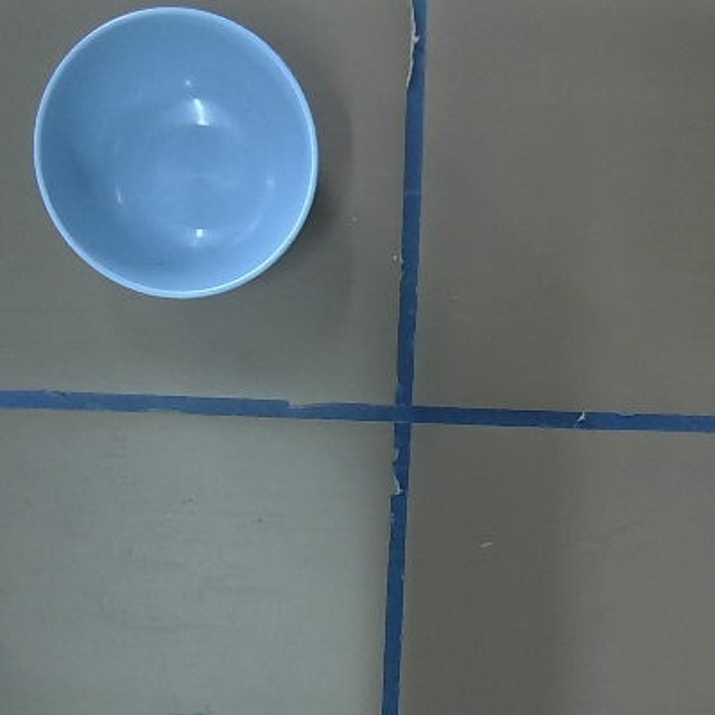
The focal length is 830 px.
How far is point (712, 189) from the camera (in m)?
0.46
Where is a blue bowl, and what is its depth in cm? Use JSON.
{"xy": [178, 156], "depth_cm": 44.3}
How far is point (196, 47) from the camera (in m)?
0.41
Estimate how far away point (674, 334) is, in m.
0.47
